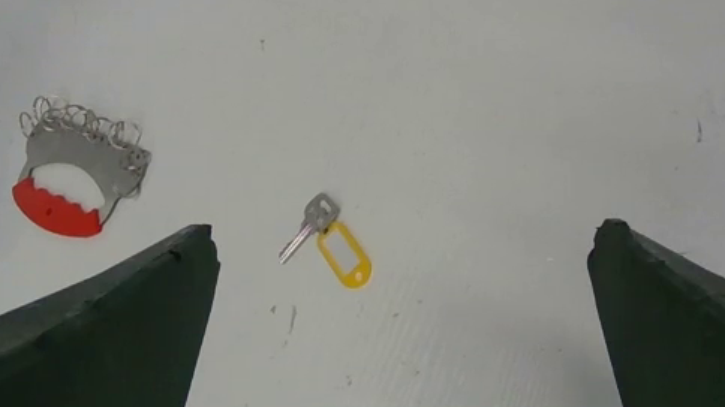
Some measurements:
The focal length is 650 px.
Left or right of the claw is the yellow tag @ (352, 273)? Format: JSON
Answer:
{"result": "left"}
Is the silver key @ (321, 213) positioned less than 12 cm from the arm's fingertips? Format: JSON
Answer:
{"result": false}
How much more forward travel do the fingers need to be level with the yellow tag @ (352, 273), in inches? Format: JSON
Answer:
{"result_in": 4.8}
